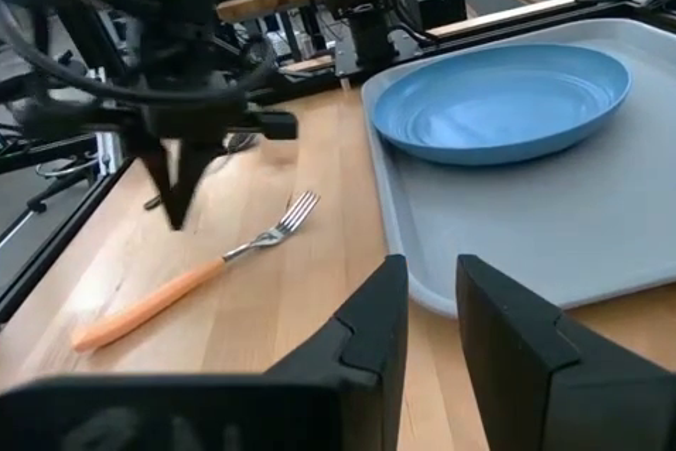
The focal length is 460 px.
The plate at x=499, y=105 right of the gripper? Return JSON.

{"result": true}

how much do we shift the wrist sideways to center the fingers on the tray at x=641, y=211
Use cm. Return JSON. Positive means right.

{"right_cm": 16.1}

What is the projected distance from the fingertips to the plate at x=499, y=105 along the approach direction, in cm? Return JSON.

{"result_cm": 40.8}

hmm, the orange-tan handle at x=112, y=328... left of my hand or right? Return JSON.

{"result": "left"}

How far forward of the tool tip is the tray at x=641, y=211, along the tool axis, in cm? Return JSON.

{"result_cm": 20.2}

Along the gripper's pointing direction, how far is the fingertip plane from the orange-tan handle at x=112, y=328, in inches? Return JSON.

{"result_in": 6.8}

